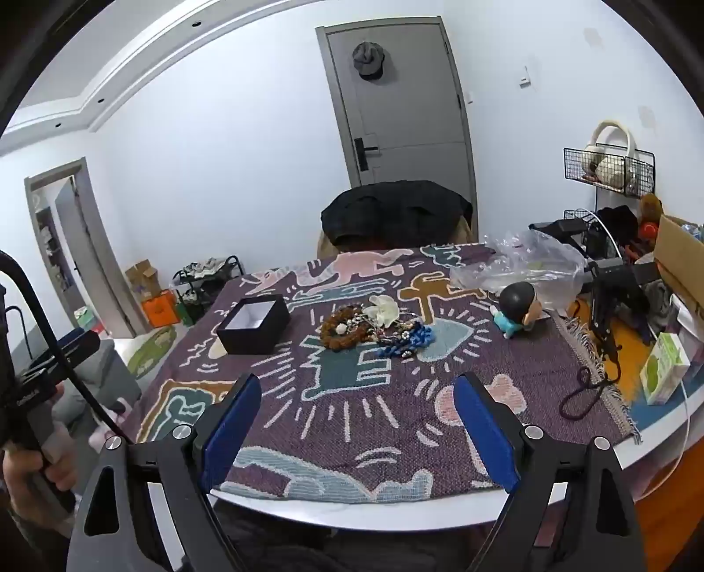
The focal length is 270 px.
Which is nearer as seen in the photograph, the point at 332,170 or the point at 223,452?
the point at 223,452

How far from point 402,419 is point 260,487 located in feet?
0.623

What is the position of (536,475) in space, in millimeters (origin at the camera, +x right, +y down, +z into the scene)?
(49, 47, 50)

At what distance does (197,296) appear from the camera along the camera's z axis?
2013 mm

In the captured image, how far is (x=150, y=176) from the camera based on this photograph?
5.418 feet

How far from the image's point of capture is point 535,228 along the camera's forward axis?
1.542 feet

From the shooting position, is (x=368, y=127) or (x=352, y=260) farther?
(x=368, y=127)

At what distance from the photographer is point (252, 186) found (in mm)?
1763

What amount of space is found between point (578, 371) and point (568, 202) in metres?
0.809

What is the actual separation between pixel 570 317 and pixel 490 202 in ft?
4.641

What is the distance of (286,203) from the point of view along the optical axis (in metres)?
1.831

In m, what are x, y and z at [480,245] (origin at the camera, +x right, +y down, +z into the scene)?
(0.327, -0.152, 0.650)

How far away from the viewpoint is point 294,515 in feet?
0.712

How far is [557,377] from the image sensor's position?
0.926ft

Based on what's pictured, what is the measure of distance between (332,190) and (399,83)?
915mm

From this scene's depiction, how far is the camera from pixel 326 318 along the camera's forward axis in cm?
52.6
